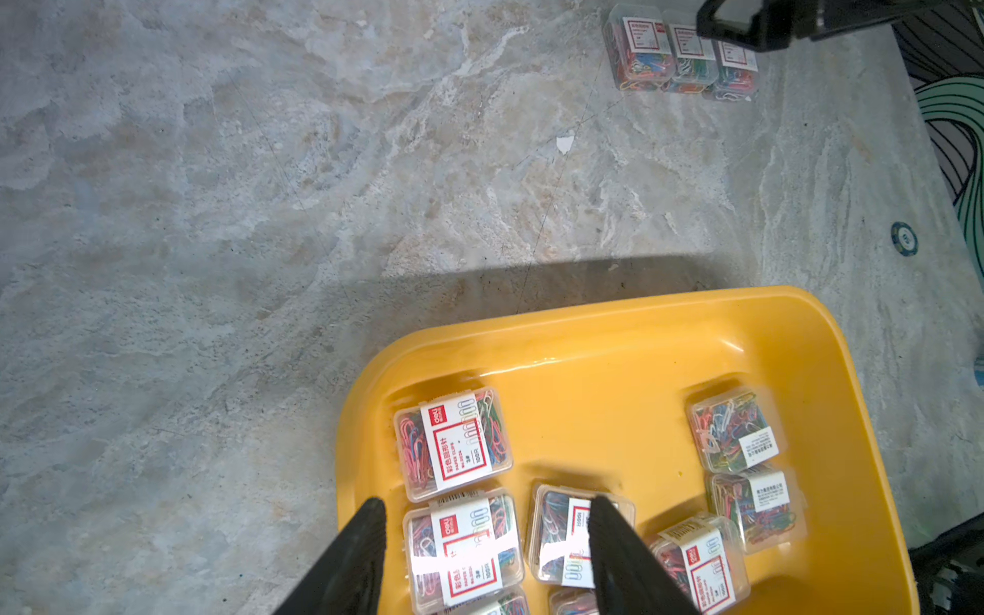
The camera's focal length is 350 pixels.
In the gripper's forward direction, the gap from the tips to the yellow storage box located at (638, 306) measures 13 centimeters.
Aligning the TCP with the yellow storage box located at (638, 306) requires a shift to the right.
